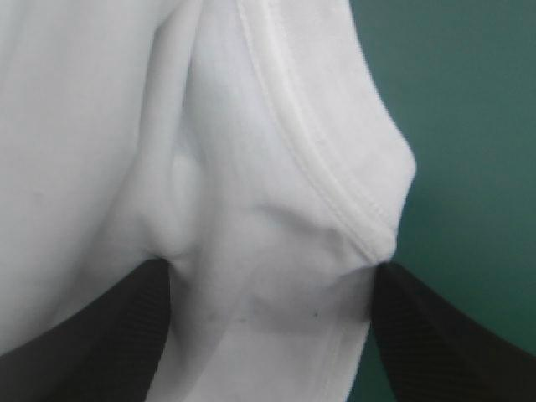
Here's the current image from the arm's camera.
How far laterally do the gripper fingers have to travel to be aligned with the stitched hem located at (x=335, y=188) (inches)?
right by 0.7in
